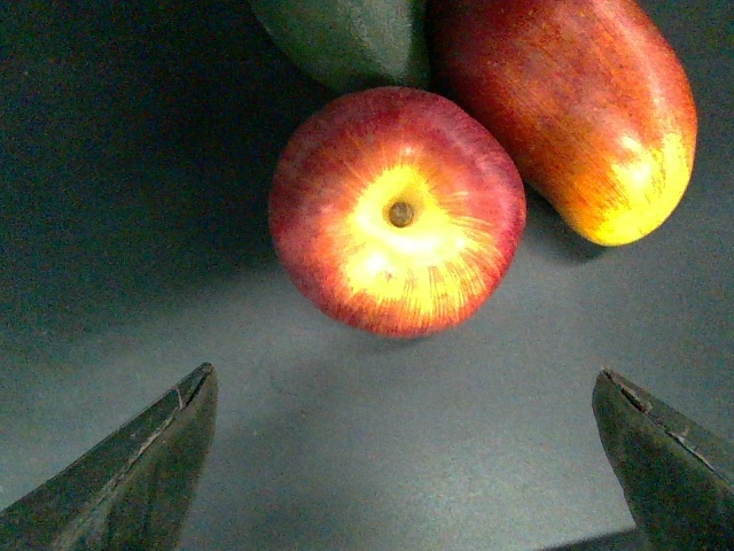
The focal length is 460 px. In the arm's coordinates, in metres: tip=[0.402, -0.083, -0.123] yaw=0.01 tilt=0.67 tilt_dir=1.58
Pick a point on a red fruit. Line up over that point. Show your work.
Red fruit: at (574, 103)
Going straight down, the gripper lands at: (383, 366)
Offset right in the picture ≈ 0.056 m
Offset up in the picture ≈ 0.084 m
Picture right, in the arm's axes = (cos(yaw), sin(yaw)) = (cos(0.01), sin(0.01)) = (1.000, 0.010)
Picture up, in the arm's axes = (-sin(yaw), cos(yaw)) = (-0.010, 1.000)
Move = offset right × picture right + offset up × picture up = 0.056 × (1.000, 0.010) + 0.084 × (-0.010, 1.000) = (0.055, 0.085) m
Goal = tip + move = (0.402, -0.083) + (0.055, 0.085) = (0.457, 0.002) m
Distance to move = √(0.055² + 0.085²) = 0.101 m
Lined up before moving (within 0.02 m)? 0.101 ≥ 0.02, so no
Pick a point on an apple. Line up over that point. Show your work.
Apple: at (398, 211)
Going straight down, the gripper lands at: (383, 366)
Offset right in the picture ≈ 0.000 m
Offset up in the picture ≈ 0.046 m
Picture right, in the arm's axes = (cos(yaw), sin(yaw)) = (cos(0.01), sin(0.01)) = (1.000, 0.010)
Picture up, in the arm's axes = (-sin(yaw), cos(yaw)) = (-0.010, 1.000)
Move = offset right × picture right + offset up × picture up = 0.000 × (1.000, 0.010) + 0.046 × (-0.010, 1.000) = (0.000, 0.046) m
Goal = tip + move = (0.402, -0.083) + (0.000, 0.046) = (0.402, -0.037) m
Distance to move = √(0.000² + 0.046²) = 0.046 m
Lined up before moving (within 0.02 m)? 0.046 ≥ 0.02, so no
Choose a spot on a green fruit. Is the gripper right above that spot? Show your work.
Green fruit: at (345, 35)
Going straight down, the gripper lands at: (383, 366)
Offset right in the picture ≈ -0.017 m
Offset up in the picture ≈ 0.112 m
Picture right, in the arm's axes = (cos(yaw), sin(yaw)) = (cos(0.01), sin(0.01)) = (1.000, 0.010)
Picture up, in the arm's axes = (-sin(yaw), cos(yaw)) = (-0.010, 1.000)
Move = offset right × picture right + offset up × picture up = -0.017 × (1.000, 0.010) + 0.112 × (-0.010, 1.000) = (-0.018, 0.112) m
Goal = tip + move = (0.402, -0.083) + (-0.018, 0.112) = (0.384, 0.029) m
Distance to move = √((-0.018)² + 0.112²) = 0.113 m
Lined up (within 0.02 m)? 0.113 ≥ 0.02, so no
